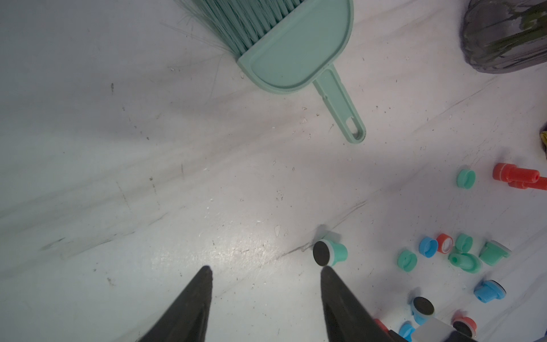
With equal real widths, which would appear narrower in the image: the red-rimmed cap at pixel (445, 241) or the green brush at pixel (285, 38)?
The red-rimmed cap
As a shutter curtain closes across the frame starting from the left, which is hidden last, the green brush at pixel (285, 38) or the red-rimmed cap at pixel (445, 241)?
The red-rimmed cap
Suppose the red-rimmed cap at pixel (445, 241) and the green brush at pixel (285, 38) switched positions. On which side of the green brush at pixel (285, 38) would the red-rimmed cap at pixel (445, 241) then be, left or right?
Left
